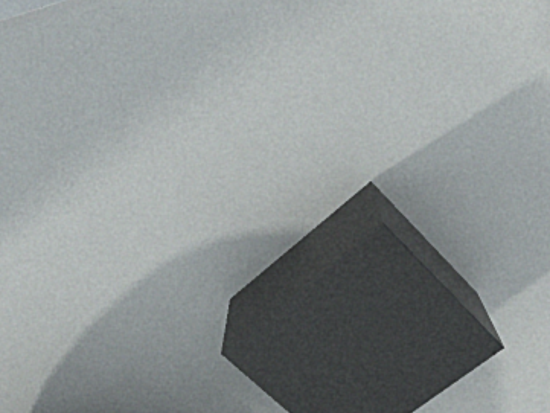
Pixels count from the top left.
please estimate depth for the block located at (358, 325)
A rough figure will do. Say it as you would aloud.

One hundred fifty-two millimetres

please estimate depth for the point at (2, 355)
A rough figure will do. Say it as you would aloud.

One hundred eighty-eight millimetres

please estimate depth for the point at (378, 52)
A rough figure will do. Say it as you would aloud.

One hundred fifty-four millimetres

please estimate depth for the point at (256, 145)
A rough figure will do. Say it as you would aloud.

One hundred sixty-three millimetres

